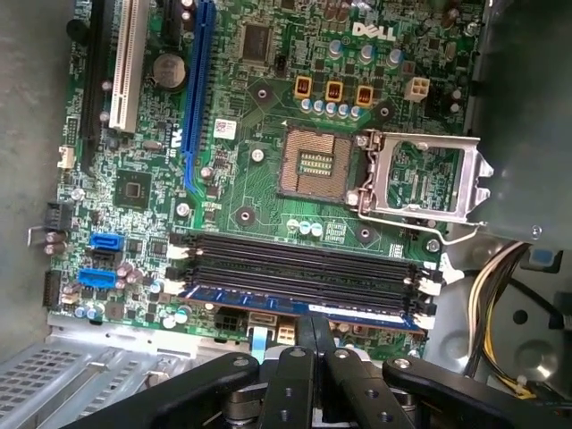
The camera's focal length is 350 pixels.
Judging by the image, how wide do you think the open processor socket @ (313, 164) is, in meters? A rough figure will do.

0.04 m

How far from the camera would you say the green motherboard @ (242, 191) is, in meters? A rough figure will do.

0.22 m

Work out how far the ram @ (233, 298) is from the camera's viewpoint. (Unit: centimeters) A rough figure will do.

21 cm

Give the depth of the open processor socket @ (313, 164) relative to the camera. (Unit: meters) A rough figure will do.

0.22 m

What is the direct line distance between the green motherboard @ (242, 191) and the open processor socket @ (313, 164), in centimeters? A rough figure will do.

5 cm

